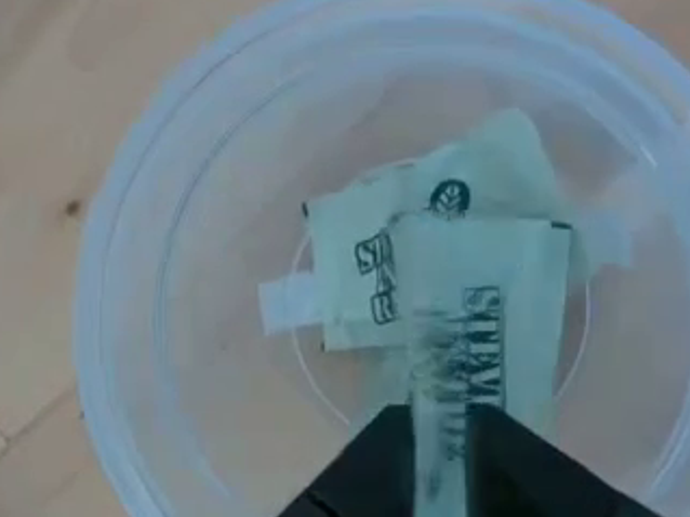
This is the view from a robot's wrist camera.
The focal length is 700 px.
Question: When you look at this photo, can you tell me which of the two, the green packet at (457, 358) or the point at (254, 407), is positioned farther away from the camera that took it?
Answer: the point at (254, 407)

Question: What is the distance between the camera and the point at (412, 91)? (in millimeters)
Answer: 156 millimeters

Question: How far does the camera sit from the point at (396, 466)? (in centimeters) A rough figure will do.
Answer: 8 centimeters

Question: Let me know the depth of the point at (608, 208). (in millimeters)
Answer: 149 millimeters

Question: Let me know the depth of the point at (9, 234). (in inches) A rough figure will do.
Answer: 7 inches

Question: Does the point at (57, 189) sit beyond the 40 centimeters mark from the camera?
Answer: no

